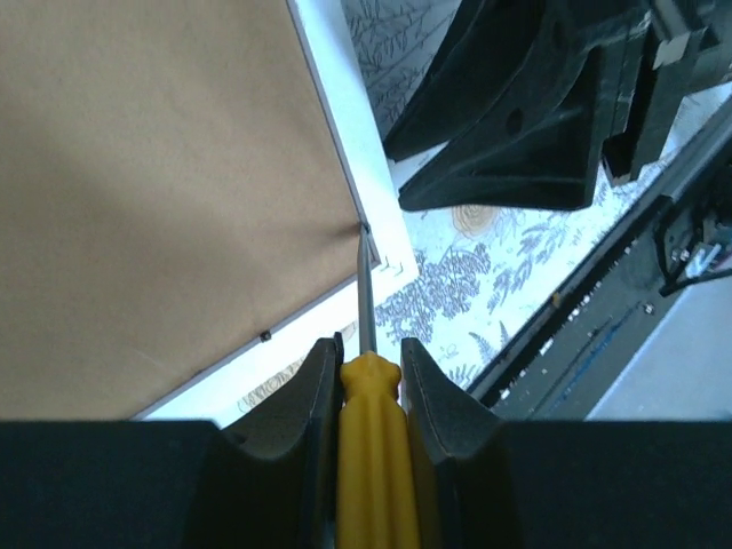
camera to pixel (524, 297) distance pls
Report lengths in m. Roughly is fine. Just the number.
0.33
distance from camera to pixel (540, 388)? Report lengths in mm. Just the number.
376
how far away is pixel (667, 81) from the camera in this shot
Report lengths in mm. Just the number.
130
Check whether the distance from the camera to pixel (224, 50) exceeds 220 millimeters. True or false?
False.
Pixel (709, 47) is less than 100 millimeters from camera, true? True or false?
False.
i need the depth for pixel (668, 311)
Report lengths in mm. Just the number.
467
